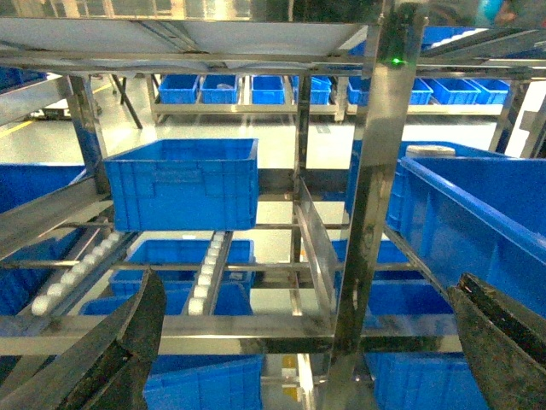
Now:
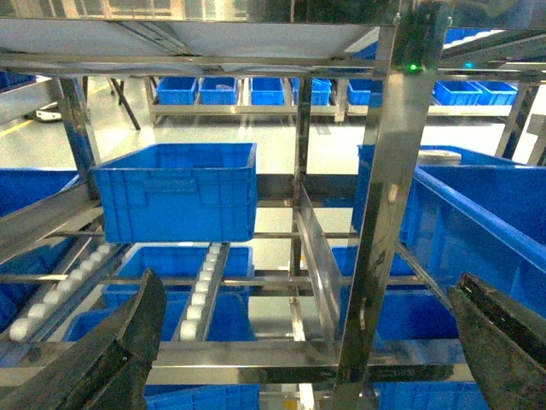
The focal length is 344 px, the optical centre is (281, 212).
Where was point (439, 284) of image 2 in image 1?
[431, 269]
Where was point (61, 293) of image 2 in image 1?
[76, 275]
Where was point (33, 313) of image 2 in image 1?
[52, 292]
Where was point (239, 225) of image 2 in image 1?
[241, 214]
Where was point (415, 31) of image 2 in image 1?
[397, 29]
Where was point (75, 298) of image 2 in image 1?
[89, 280]
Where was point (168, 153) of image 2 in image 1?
[173, 148]
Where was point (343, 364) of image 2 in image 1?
[338, 335]
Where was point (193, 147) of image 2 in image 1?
[196, 142]
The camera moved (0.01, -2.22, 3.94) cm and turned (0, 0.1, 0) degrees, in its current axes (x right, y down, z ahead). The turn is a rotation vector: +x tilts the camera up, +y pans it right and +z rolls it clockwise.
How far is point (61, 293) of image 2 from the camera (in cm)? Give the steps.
In image 1: (76, 275)
Lens distortion: small
Without the rotation = (76, 275) rotated by (0, -0.1, 0) degrees = (75, 275)
Disparity in y = 275 - 293 = -18 px
Pixels from centre = 275 - 212 = 63 px
Depth = (focal length × move down - pixels from centre × move ahead) / disparity = (344 × (-2.22) - 63 × 3.94) / (-18) = (-763.68 - 248.22) / (-18) = -1011.9 / (-18) = 56.2 cm
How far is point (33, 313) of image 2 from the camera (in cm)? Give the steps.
In image 1: (52, 292)
Lens distortion: small
Without the rotation = (52, 292) rotated by (0, -0.1, 0) degrees = (51, 292)
Disparity in y = 292 - 313 = -21 px
Pixels from centre = 292 - 212 = 80 px
Depth = (focal length × move down - pixels from centre × move ahead) / disparity = (344 × (-2.22) - 80 × 3.94) / (-21) = (-763.68 - 315.2) / (-21) = -1078.88 / (-21) = 51.4 cm
